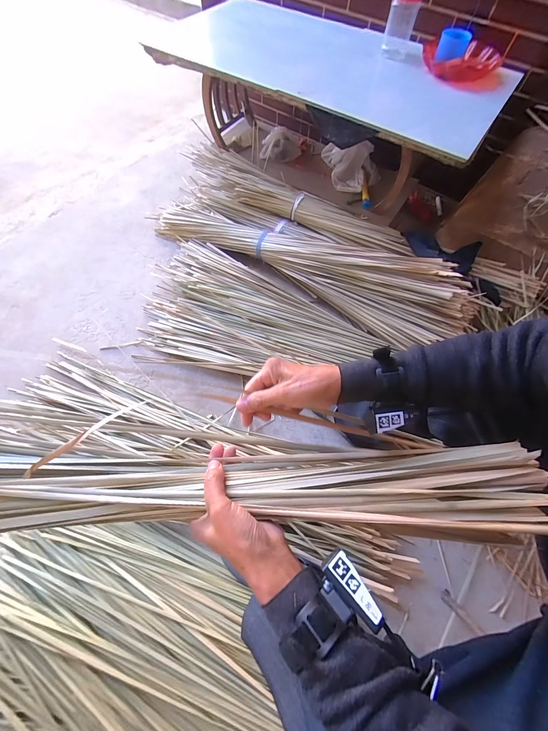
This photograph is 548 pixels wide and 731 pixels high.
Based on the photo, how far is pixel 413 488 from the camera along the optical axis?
1.091 feet

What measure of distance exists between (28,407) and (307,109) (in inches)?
49.08

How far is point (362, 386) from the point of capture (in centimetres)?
36.5

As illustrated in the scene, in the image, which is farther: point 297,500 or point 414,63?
point 414,63

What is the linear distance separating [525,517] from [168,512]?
0.39m

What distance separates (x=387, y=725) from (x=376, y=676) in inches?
0.98

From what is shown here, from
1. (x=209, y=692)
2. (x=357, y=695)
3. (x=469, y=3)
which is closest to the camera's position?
(x=357, y=695)

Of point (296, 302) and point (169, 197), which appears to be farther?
point (169, 197)

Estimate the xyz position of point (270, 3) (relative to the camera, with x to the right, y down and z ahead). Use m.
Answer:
(-0.015, -1.422, 1.110)

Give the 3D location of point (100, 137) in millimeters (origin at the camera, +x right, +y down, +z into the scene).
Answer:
(-946, -1247, 1571)

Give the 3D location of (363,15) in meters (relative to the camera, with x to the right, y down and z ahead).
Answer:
(0.337, -1.313, 1.061)

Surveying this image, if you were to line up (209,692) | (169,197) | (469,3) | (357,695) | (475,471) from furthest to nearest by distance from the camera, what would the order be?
(169,197)
(469,3)
(209,692)
(475,471)
(357,695)

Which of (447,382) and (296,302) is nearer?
(447,382)

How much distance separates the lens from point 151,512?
0.34 meters

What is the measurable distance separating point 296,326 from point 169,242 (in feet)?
2.24

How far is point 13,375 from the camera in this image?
944 millimetres

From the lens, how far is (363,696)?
237 millimetres

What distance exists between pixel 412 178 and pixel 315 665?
5.121 feet

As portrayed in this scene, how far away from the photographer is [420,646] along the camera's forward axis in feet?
2.30

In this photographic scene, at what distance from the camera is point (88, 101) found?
5.280 ft

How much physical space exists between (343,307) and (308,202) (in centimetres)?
43.3

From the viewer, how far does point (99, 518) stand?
1.133 feet

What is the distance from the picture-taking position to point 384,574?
72.8cm
